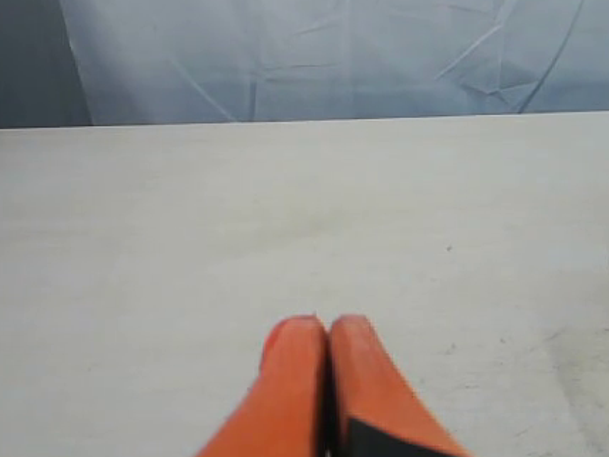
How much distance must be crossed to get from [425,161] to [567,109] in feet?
0.75

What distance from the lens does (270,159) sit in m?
0.63

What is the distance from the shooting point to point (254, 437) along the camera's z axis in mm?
81

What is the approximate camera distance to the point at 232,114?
0.78 meters

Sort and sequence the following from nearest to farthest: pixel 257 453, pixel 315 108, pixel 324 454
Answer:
pixel 257 453
pixel 324 454
pixel 315 108

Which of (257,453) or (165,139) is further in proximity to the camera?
(165,139)

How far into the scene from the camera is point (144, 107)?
0.79 m

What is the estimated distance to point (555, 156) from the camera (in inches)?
23.61

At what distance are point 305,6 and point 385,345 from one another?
1.377 feet

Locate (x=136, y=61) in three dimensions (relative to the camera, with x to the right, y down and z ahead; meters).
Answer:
(-0.184, -0.183, 0.763)

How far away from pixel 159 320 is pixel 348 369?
1.194 feet

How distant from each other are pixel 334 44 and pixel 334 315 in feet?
1.24

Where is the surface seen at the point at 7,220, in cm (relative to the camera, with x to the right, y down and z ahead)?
(-23.5, -0.7, 56.4)

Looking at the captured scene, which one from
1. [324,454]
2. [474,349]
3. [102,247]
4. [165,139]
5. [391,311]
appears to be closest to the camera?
[324,454]

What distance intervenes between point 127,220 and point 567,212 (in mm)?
338

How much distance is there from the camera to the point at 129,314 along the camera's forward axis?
45.3 centimetres

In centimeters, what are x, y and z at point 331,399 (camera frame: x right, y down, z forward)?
(0.4, 2.4, 10.1)

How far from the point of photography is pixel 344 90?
2.461 feet

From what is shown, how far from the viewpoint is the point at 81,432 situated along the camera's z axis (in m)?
0.37

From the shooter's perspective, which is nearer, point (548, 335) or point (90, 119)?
point (548, 335)

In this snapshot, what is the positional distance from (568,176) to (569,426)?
0.886ft

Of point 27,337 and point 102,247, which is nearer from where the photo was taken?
point 27,337

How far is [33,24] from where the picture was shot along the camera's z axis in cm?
75.5
